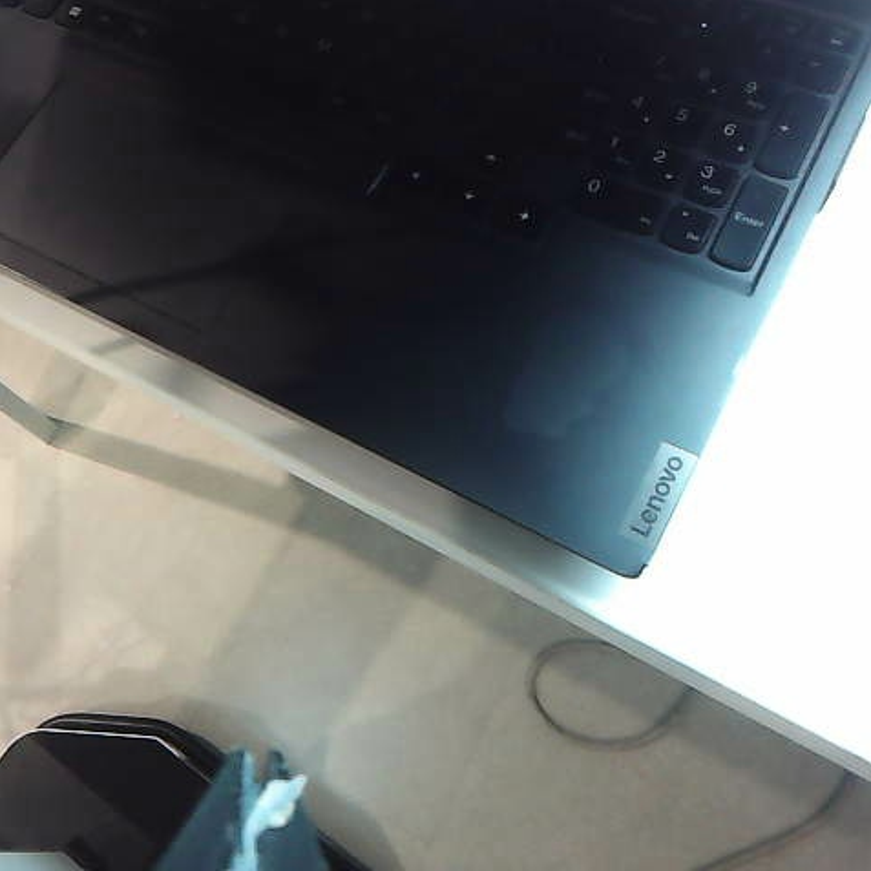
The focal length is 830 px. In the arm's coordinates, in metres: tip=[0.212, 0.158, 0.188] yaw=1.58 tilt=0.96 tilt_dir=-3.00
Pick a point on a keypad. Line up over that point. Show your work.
Keypad: at (683, 159)
Where the gripper would land: (484, 783)
Offset right in the image ≈ 0.098 m
Offset up in the image ≈ 0.191 m
Image right, in the arm's axes = (cos(yaw), sin(yaw)) = (cos(1.58), sin(1.58)) = (-0.009, 1.000)
Image up, in the arm's axes = (-sin(yaw), cos(yaw)) = (-1.000, -0.009)
Move = offset right × image right + offset up × image up = 0.098 × (-0.009, 1.000) + 0.191 × (-1.000, -0.009) = (-0.192, 0.096) m
New position = tip + move = (0.212, 0.158) + (-0.192, 0.096) = (0.020, 0.254) m
Distance to move = √((-0.192)² + 0.096²) = 0.215 m
Lined up before moving (within 0.02 m)? 0.215 ≥ 0.02, so no
